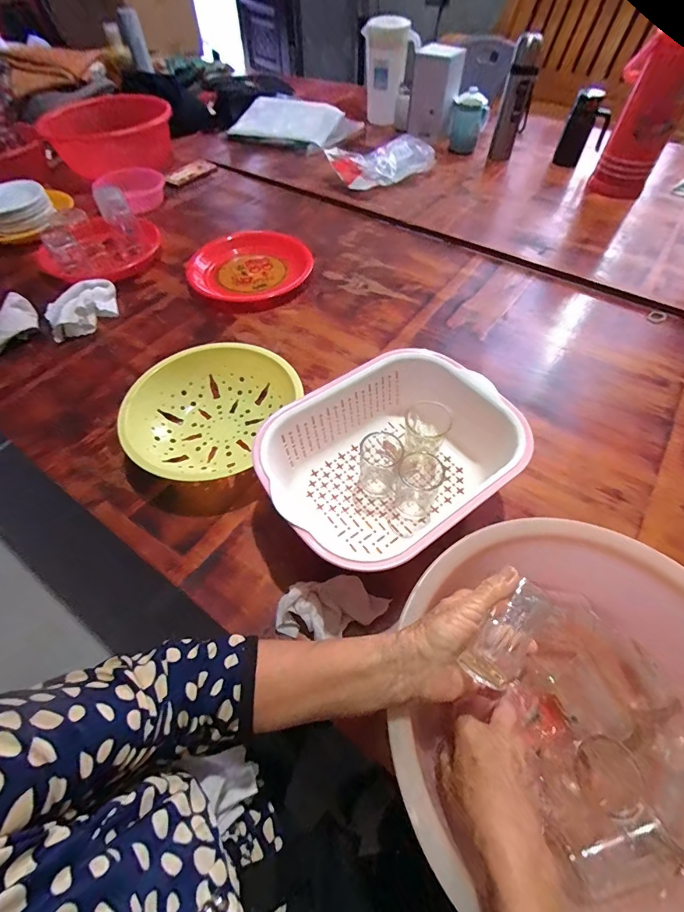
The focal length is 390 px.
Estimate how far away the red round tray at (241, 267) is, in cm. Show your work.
Edges: (185, 267), (313, 267)
True size ≈ 27.4 cm
Size in pixels = 313 - 185 = 128 px
Depth = focal length × true size / size in pixels = 390 × 27.4 / 128 = 83.5 cm
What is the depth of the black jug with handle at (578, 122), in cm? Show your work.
Edges: (600, 86), (567, 168)
True size ≈ 24.4 cm
Size in pixels = √((600 - 567)² + (168 - 86)²) = 88 px
Depth = focal length × true size / size in pixels = 390 × 24.4 / 88 = 108.1 cm
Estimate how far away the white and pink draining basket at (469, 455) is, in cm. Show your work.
Edges: (292, 529), (485, 378)
True size ≈ 31.7 cm
Size in pixels = √((485 - 292)² + (529 - 378)²) = 245 px
Depth = focal length × true size / size in pixels = 390 × 31.7 / 245 = 50.5 cm
